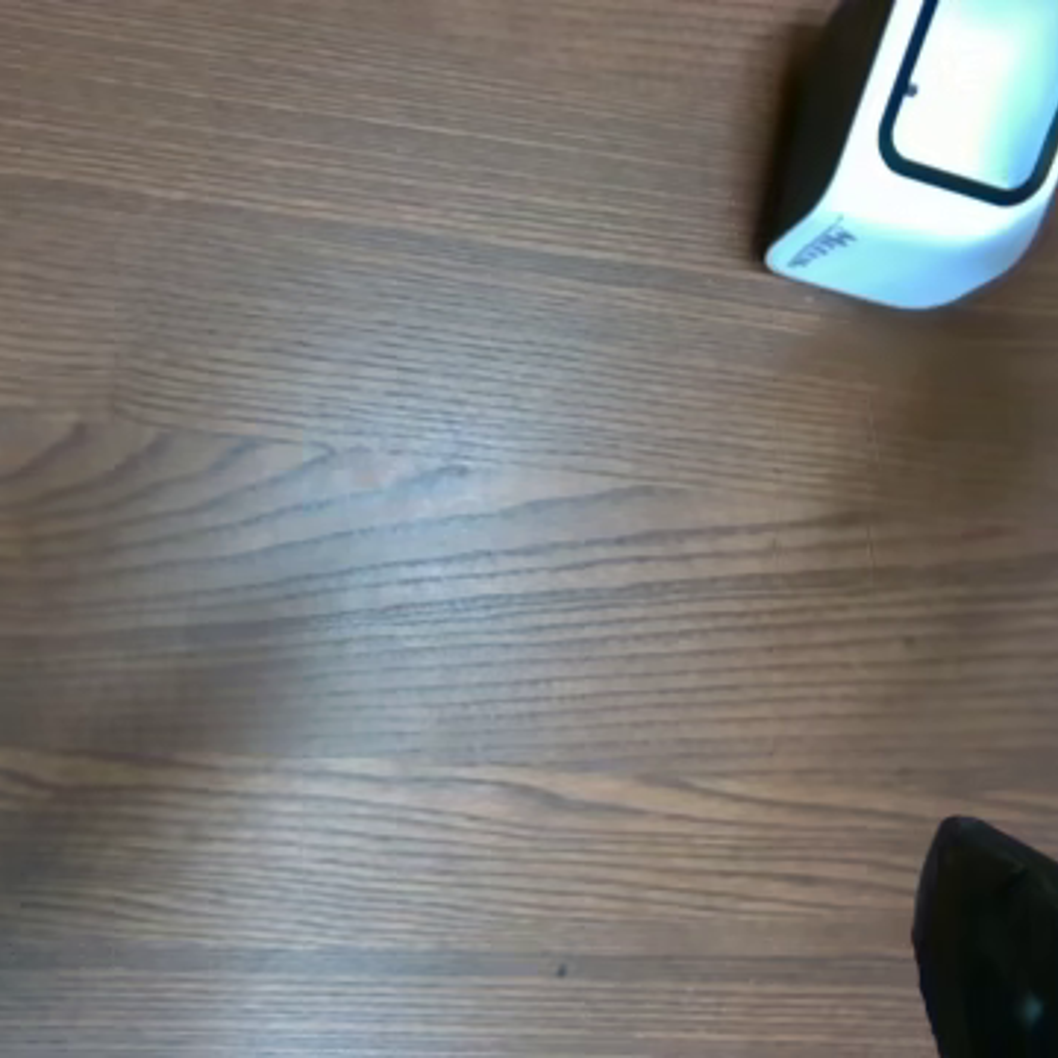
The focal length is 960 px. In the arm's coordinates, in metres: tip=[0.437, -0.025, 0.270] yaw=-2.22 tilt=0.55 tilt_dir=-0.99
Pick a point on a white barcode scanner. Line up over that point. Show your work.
White barcode scanner: pixel (947, 89)
Where the gripper would land: (251, 661)
Gap right in the picture ≈ 0.241 m
Gap up in the picture ≈ 0.212 m
Picture right, in the arm's axes = (cos(yaw), sin(yaw)) = (cos(-2.22), sin(-2.22)) = (-0.605, -0.797)
Picture up, in the arm's axes = (-sin(yaw), cos(yaw)) = (0.797, -0.605)
Move = gap right × picture right + gap up × picture up = 0.241 × (-0.605, -0.797) + 0.212 × (0.797, -0.605) = (0.023, -0.320) m
New position = tip + move = (0.437, -0.025) + (0.023, -0.320) = (0.460, -0.345) m
Distance to move = √(0.023² + (-0.320)²) = 0.321 m
Lined up to begin with (within 0.02 m)? 0.321 ≥ 0.02, so no
